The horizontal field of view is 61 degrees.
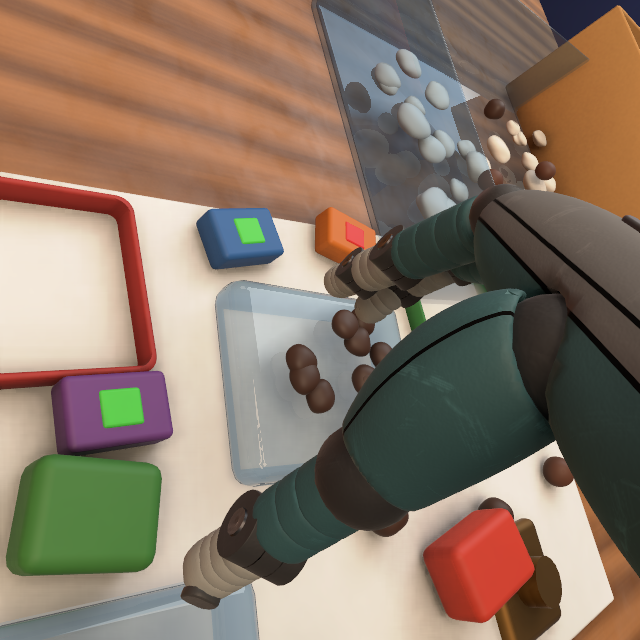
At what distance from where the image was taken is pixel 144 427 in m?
0.283

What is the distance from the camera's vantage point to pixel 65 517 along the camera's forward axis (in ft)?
0.768

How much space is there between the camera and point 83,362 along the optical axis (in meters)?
0.296

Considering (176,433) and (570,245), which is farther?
(176,433)

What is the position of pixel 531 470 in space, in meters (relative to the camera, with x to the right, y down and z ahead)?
(0.215, 0.153, 0.553)

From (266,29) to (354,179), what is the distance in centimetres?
16.7

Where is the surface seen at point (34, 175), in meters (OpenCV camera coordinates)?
(-0.169, -0.086, 0.322)

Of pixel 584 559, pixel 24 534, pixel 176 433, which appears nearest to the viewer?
pixel 24 534

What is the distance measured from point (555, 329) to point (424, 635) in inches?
15.25

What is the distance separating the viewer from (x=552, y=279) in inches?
3.12

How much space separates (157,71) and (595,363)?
0.430 meters

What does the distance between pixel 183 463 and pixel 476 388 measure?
0.880ft

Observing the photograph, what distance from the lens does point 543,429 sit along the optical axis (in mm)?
76

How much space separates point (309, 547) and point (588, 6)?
257.7 centimetres

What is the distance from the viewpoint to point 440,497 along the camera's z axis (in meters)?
0.087

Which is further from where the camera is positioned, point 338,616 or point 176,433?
point 338,616

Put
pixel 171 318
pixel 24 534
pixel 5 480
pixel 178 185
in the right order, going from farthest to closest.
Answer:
pixel 178 185, pixel 171 318, pixel 5 480, pixel 24 534

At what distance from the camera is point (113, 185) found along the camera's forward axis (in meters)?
0.355

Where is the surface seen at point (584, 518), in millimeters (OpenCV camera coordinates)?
(287, 215, 590)

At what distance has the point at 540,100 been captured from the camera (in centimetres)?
87.4

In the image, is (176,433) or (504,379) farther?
(176,433)

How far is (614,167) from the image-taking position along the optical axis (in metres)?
0.792

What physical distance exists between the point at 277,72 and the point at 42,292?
0.330m
